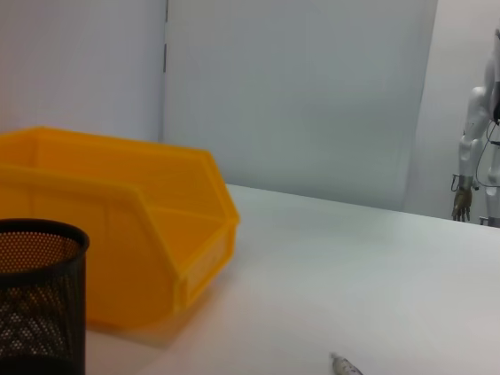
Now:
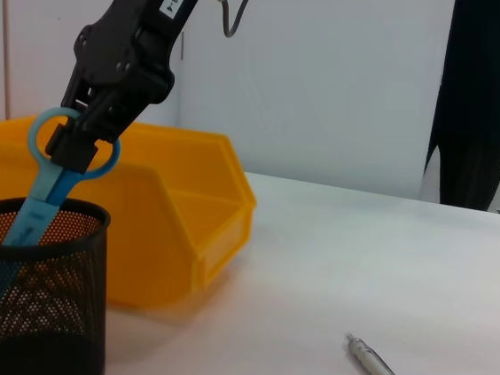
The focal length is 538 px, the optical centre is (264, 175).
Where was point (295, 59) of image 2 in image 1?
[278, 72]
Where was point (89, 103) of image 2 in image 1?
moved
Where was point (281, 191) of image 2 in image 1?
[265, 204]
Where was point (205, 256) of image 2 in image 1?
[187, 276]
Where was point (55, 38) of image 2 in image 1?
[34, 53]
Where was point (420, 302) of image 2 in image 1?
[404, 318]
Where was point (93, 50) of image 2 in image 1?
moved
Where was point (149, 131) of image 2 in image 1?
[130, 147]
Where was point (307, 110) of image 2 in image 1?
[290, 122]
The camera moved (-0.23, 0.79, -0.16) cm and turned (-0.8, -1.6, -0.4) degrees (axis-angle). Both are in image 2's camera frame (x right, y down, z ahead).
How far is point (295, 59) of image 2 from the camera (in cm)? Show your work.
In image 1: (278, 72)
Lens distortion: small
Corrected for the turn = (278, 72) rotated by (0.8, 1.6, 0.4) degrees = (294, 64)
Parallax in y = 64 - 59 = 5 px, too small to triangulate
Estimated depth ≈ 82.4 cm
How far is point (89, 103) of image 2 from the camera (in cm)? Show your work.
In image 1: it moved, so can't triangulate
Estimated depth ≈ 32.0 cm
